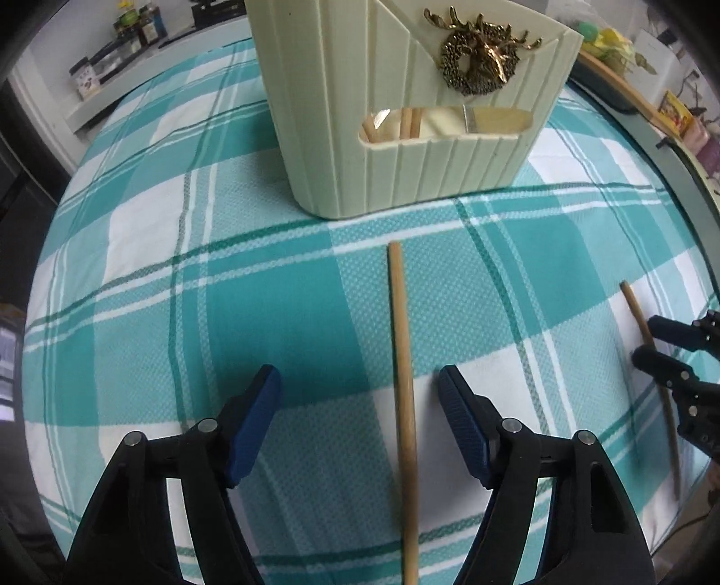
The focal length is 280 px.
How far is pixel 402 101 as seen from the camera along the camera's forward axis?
0.09 meters

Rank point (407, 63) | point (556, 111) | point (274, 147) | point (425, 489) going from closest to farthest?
point (407, 63)
point (425, 489)
point (274, 147)
point (556, 111)

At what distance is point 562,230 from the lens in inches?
5.88

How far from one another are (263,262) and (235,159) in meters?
0.10

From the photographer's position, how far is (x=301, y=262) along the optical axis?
140 mm

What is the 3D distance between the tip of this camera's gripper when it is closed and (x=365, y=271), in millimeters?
49

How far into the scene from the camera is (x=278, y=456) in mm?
106

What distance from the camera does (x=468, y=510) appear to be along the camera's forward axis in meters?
0.09

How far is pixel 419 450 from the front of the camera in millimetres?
106

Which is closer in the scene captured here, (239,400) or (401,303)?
(239,400)

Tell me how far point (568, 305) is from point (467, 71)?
134mm

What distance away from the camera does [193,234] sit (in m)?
0.15

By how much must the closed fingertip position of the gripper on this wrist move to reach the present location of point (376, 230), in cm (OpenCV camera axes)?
(1.1, -7.1, 1.6)

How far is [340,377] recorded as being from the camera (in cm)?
11.9

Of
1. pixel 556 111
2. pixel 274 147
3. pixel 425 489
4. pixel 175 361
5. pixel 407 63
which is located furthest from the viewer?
pixel 556 111

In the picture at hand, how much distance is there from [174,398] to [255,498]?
6.5 centimetres

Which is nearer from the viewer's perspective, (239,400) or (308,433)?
(239,400)

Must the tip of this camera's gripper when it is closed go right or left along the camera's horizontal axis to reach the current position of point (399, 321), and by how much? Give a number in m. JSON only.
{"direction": "right", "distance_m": 0.019}

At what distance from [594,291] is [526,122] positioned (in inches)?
4.45

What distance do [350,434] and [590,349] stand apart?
0.14 m

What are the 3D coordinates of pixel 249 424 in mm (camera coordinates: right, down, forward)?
(-35, 41, 79)

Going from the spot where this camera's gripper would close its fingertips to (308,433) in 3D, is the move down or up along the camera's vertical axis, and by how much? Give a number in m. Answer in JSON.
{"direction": "down", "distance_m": 0.024}

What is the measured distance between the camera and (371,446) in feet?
0.35

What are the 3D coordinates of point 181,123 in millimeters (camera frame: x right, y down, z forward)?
(-187, -184, 207)

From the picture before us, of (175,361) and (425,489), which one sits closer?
(425,489)

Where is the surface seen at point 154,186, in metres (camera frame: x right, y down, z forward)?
(-0.167, -0.091, 0.170)

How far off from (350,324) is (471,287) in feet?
0.21
